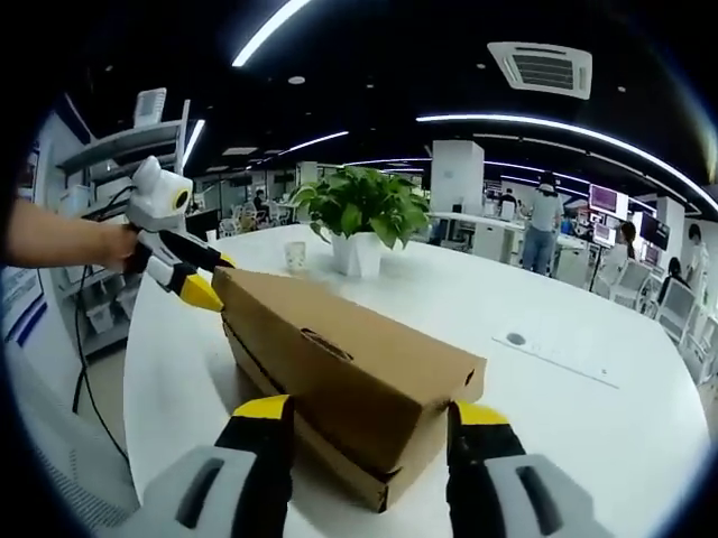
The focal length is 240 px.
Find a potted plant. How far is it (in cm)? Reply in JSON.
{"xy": [370, 207], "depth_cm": 57.2}
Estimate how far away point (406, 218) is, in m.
0.587
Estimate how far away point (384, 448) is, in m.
0.085
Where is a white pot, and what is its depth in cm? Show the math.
Position in the image: (357, 254)
Opposite edges: (333, 256), (380, 254)
Apparent span = sqrt((380 - 333)^2 + (256 - 254)^2) = 47 px
True span: about 13.5 cm
Distance = focal length * true span / apparent span = 240 * 13.5 / 47 = 68.9 cm
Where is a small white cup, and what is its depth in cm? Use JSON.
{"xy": [295, 251], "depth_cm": 68.2}
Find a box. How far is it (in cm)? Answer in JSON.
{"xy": [373, 381], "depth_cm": 8.8}
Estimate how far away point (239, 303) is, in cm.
17.2
